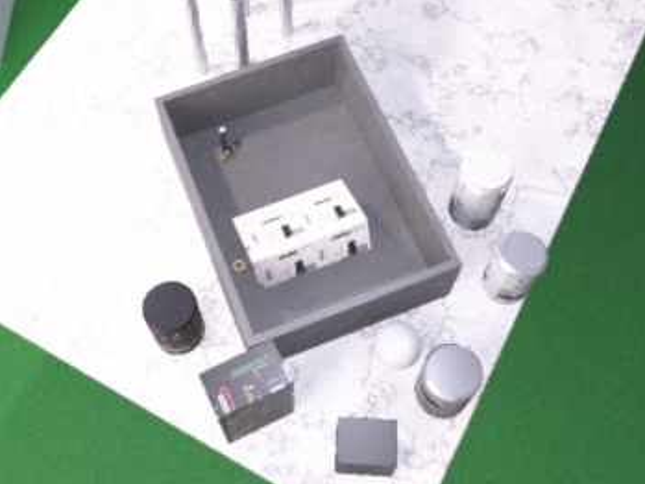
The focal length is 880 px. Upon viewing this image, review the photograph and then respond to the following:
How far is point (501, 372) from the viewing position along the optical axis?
6.328 feet

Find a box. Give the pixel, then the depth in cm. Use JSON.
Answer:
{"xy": [366, 446], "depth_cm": 112.1}

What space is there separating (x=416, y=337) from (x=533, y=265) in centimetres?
17.9

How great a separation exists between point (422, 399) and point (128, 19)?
0.792 m

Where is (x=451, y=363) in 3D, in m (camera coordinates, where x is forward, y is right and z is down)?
(1.135, 0.161, 0.150)

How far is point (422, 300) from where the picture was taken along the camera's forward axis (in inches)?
49.32

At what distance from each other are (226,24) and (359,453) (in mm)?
744

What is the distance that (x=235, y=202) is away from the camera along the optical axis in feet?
4.371

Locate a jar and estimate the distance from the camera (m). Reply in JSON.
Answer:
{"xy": [481, 187], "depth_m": 1.199}

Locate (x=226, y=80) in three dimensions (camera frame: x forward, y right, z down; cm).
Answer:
(128.1, -14.1, -23.8)

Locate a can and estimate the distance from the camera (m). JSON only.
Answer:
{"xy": [174, 316], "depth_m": 1.149}

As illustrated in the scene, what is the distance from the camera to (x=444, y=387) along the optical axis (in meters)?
1.123

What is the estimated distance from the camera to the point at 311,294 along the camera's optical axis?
1.279 m

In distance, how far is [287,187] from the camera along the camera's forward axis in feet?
4.409

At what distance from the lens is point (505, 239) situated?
3.901ft

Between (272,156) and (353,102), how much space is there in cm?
15.0

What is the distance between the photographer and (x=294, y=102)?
1.403m
